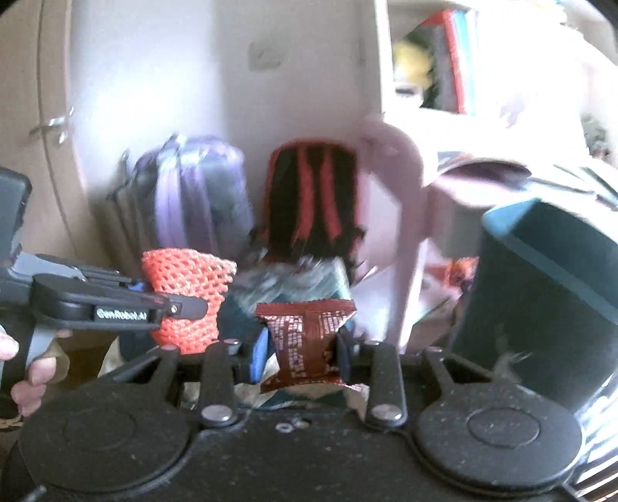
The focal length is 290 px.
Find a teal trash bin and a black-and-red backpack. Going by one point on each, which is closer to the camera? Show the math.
Teal trash bin: pixel (539, 321), depth ≈ 17.6 cm
Black-and-red backpack: pixel (312, 189), depth ≈ 78.4 cm
Depths: 17.6 < 78.4
Answer: teal trash bin
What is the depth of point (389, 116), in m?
0.577
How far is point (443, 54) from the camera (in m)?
0.491
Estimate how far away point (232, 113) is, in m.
0.751
